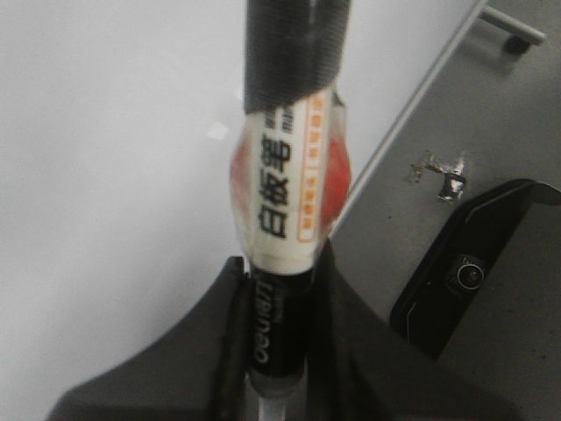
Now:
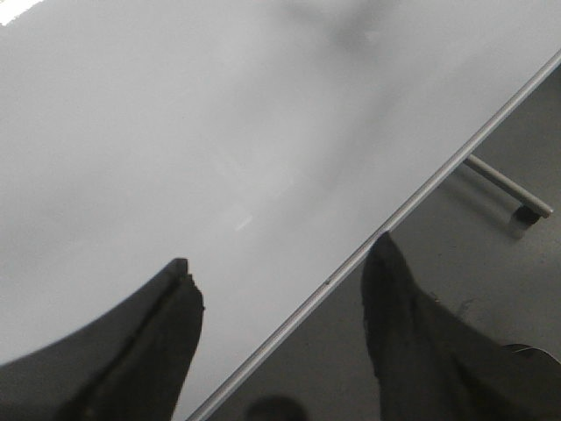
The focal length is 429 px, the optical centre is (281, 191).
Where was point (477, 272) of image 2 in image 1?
[470, 117]
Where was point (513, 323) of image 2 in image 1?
[510, 160]
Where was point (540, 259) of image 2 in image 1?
[532, 88]
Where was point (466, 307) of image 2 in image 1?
[463, 155]
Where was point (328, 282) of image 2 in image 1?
hidden
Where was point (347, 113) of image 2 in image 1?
hidden
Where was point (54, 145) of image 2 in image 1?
out of view
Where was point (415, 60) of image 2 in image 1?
out of view
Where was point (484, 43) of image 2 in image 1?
out of view
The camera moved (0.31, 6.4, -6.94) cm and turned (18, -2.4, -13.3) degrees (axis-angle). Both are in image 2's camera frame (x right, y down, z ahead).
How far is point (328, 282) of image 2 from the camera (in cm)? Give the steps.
Same point in image 1: hidden, so can't triangulate
Depth ≈ 45.6 cm
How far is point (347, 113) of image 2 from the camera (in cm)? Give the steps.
Same point in image 1: hidden, so can't triangulate
Depth ≈ 40.7 cm
